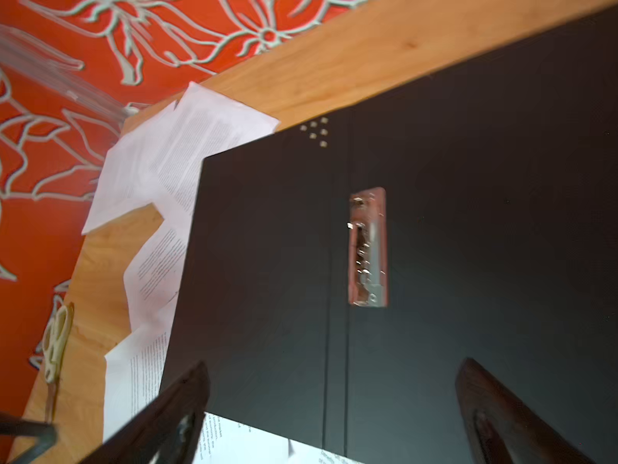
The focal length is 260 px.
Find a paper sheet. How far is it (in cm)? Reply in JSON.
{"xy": [154, 271], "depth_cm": 40.0}
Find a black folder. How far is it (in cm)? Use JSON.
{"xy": [537, 158], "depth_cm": 18.8}
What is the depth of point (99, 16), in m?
0.434
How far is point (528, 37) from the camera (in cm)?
21.5
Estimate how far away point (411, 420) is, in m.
0.183
